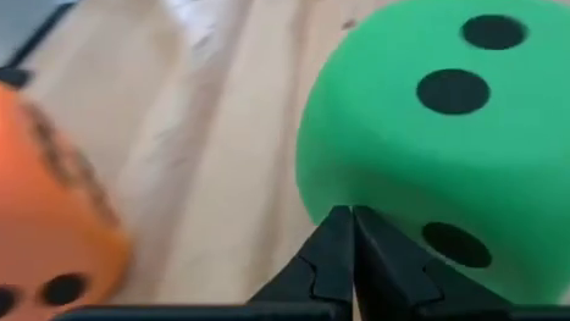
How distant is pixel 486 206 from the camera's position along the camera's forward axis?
0.082 meters

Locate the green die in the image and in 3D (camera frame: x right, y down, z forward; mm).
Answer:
[474, 133], at (42, -6, 84)

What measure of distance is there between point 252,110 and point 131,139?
0.072 metres

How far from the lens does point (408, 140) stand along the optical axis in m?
0.088

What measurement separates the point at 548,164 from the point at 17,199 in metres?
0.146

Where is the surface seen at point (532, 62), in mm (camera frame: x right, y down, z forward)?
(60, -24, 91)

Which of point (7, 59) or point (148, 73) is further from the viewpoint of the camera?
point (7, 59)

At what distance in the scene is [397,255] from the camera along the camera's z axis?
0.238 feet

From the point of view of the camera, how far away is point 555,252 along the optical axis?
0.085 meters

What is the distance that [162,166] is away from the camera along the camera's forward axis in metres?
0.214

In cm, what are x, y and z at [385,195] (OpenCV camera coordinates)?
(2.5, 0.9, 9.5)

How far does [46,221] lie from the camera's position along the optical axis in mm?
135

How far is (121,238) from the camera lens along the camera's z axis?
17.2 centimetres

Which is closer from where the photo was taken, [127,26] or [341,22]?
[341,22]

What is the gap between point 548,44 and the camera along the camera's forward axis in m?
0.093

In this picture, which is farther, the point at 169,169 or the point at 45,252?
the point at 169,169

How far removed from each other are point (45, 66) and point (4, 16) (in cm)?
13.2

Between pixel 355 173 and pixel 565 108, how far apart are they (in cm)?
4.9
